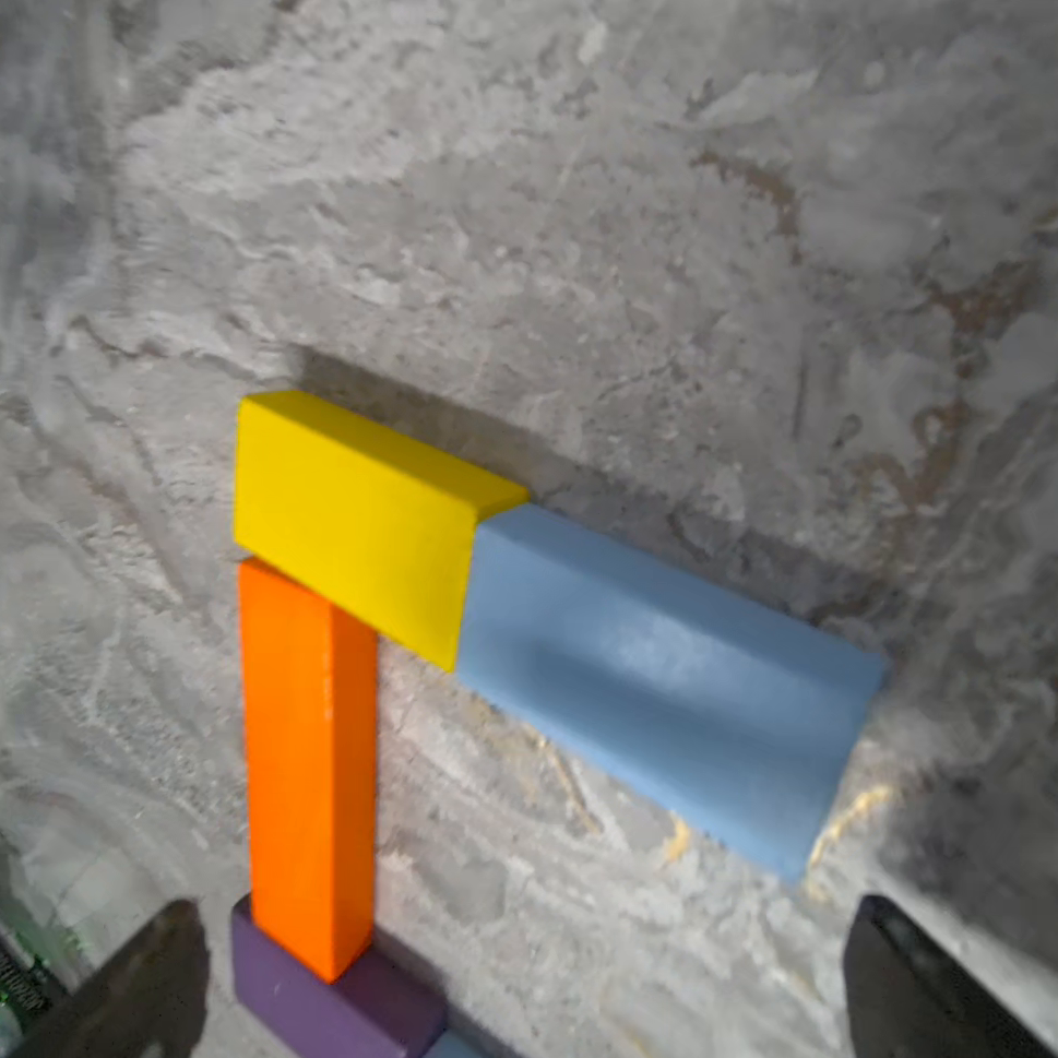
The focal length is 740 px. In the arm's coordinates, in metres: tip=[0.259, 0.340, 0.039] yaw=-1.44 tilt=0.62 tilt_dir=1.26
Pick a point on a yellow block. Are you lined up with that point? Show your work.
Yellow block: pixel (358, 504)
Going straight down, the gripper lands at: (657, 800)
Error right in the picture ≈ -0.052 m
Error up in the picture ≈ 0.045 m
Picture right, in the arm's axes = (cos(yaw), sin(yaw)) = (cos(-1.44), sin(-1.44)) = (0.130, -0.991)
Picture up, in the arm's axes = (-sin(yaw), cos(yaw)) = (0.991, 0.130)
Move = error right × picture right + error up × picture up = -0.052 × (0.130, -0.991) + 0.045 × (0.991, 0.130) = (0.038, 0.057) m
Target = tip + move = (0.259, 0.340) + (0.038, 0.057) = (0.297, 0.397) m
Length of the move = √(0.038² + 0.057²) = 0.069 m
Lined up (within 0.02 m)? 0.069 ≥ 0.02, so no
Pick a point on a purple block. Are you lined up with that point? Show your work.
Purple block: pixel (365, 1023)
Going straight down, the gripper lands at: (657, 800)
Error right in the picture ≈ -0.063 m
Error up in the picture ≈ -0.067 m
Picture right, in the arm's axes = (cos(yaw), sin(yaw)) = (cos(-1.44), sin(-1.44)) = (0.130, -0.991)
Picture up, in the arm's axes = (-sin(yaw), cos(yaw)) = (0.991, 0.130)
Move = error right × picture right + error up × picture up = -0.063 × (0.130, -0.991) + (-0.067) × (0.991, 0.130) = (-0.075, 0.054) m
Target = tip + move = (0.259, 0.340) + (-0.075, 0.054) = (0.184, 0.394) m
Length of the move = √((-0.075)² + 0.054²) = 0.092 m
Lined up (within 0.02 m)? 0.092 ≥ 0.02, so no
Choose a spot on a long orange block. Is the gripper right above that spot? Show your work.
Long orange block: pixel (307, 651)
Going straight down, the gripper lands at: (657, 800)
Error right in the picture ≈ -0.071 m
Error up in the picture ≈ 0.015 m
Picture right, in the arm's axes = (cos(yaw), sin(yaw)) = (cos(-1.44), sin(-1.44)) = (0.130, -0.991)
Picture up, in the arm's axes = (-sin(yaw), cos(yaw)) = (0.991, 0.130)
Move = error right × picture right + error up × picture up = -0.071 × (0.130, -0.991) + 0.015 × (0.991, 0.130) = (0.006, 0.072) m
Target = tip + move = (0.259, 0.340) + (0.006, 0.072) = (0.265, 0.412) m
Length of the move = √(0.006² + 0.072²) = 0.072 m
Lined up (within 0.02 m)? 0.072 ≥ 0.02, so no
